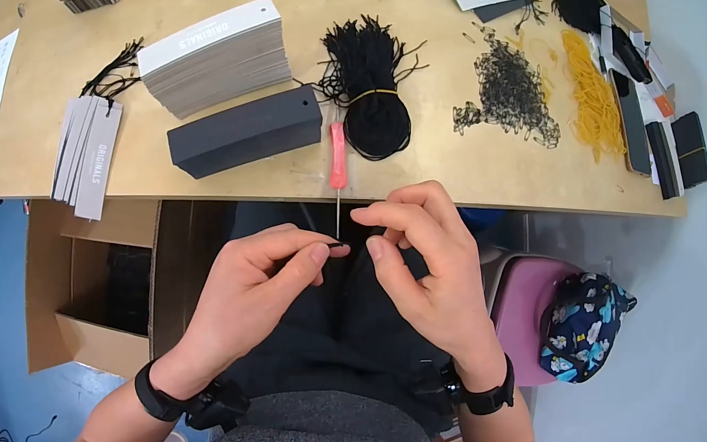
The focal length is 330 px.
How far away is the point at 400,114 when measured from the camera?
30.9 centimetres

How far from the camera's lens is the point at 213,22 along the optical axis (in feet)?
0.718

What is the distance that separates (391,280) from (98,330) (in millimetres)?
713

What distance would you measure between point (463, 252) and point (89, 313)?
0.958 m

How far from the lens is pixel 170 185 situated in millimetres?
288

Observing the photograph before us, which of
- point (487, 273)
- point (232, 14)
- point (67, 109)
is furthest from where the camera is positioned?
point (487, 273)

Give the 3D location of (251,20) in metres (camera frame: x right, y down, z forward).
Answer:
(-0.076, -0.164, 0.224)

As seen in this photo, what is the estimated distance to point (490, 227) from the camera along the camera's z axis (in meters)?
0.966

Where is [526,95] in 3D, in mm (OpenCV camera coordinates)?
(220, -149, 346)

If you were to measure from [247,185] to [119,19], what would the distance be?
0.311 meters

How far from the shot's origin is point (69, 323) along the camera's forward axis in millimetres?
533

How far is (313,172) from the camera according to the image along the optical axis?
305 millimetres

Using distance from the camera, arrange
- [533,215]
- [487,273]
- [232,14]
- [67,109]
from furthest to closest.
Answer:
[533,215], [487,273], [67,109], [232,14]

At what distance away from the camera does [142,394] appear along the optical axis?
0.200 meters

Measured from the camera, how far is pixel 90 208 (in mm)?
263

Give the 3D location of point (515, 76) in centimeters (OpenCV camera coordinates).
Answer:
(20.8, -17.3, 34.7)

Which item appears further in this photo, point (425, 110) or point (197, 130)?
point (425, 110)

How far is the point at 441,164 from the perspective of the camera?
12.64 inches

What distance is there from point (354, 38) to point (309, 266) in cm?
25.1

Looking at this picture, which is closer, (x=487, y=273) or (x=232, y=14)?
(x=232, y=14)

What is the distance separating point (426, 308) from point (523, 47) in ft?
1.224

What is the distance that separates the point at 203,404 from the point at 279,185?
0.215m
